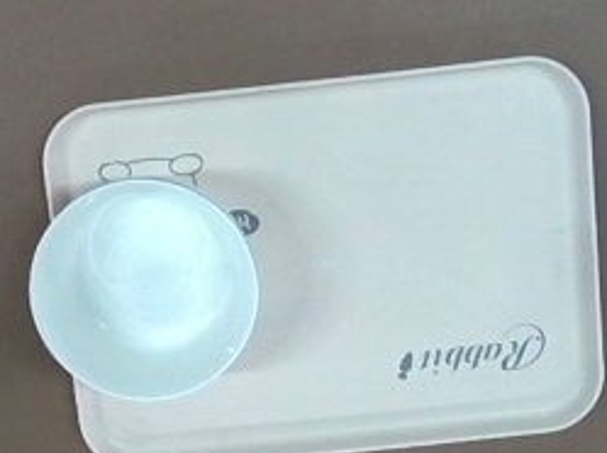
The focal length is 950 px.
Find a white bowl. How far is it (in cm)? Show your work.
Location: (145, 293)
Edge pixels: (30, 288), (257, 288)
Size in pixels = 257 - 30 = 227 px
Physical size ~ 11.8 cm
Distance = focal length * physical size / size in pixels = 950 * 11.8 / 227 = 49.4 cm
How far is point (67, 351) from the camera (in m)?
0.50
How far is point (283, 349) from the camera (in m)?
0.55
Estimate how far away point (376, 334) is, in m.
0.55
